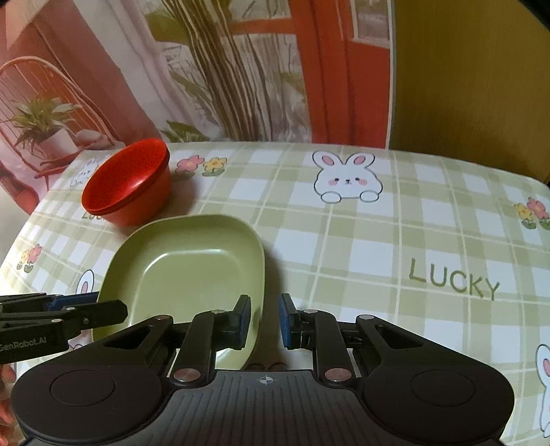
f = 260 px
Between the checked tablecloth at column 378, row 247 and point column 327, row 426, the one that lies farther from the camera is the checked tablecloth at column 378, row 247.
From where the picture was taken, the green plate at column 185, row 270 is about 21.1 centimetres away.
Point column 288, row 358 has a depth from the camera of 16.9 centimetres.
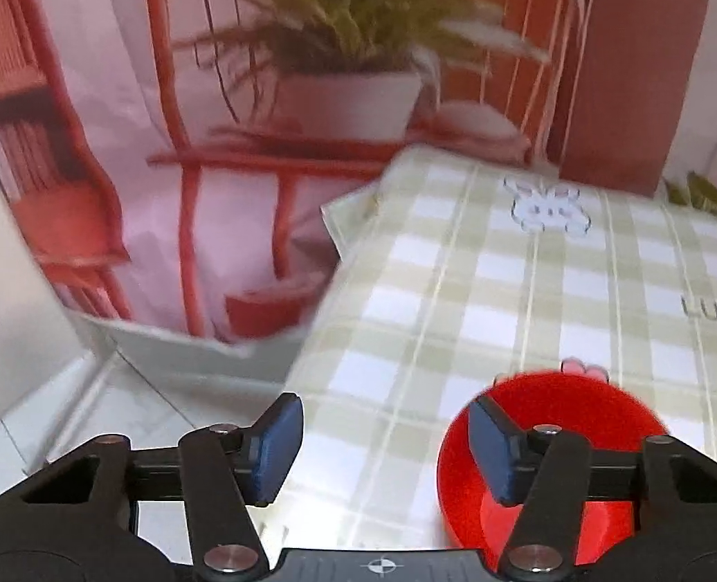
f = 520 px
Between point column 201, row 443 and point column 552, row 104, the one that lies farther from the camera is point column 552, row 104.
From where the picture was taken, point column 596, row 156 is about 49.1 centimetres away.
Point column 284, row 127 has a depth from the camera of 54.2 centimetres.
